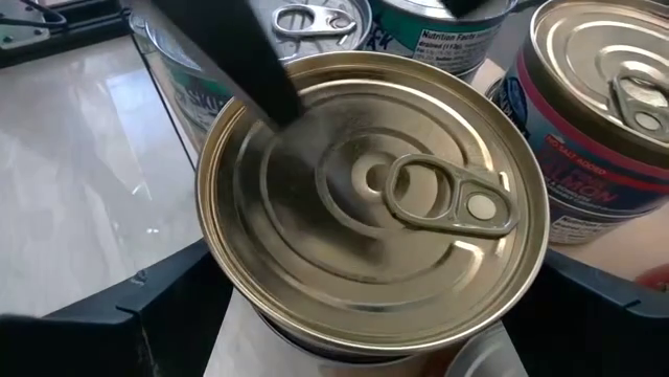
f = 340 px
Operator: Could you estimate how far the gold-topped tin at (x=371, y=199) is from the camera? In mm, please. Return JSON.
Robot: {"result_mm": 79}
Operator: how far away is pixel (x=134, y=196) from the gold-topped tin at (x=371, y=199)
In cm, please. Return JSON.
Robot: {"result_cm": 31.5}
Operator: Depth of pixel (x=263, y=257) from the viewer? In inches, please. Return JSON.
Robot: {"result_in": 2.9}
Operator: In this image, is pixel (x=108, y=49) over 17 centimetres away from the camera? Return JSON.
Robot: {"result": true}
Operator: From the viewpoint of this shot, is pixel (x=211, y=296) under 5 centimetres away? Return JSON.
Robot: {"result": false}
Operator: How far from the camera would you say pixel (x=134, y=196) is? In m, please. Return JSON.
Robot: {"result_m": 0.323}
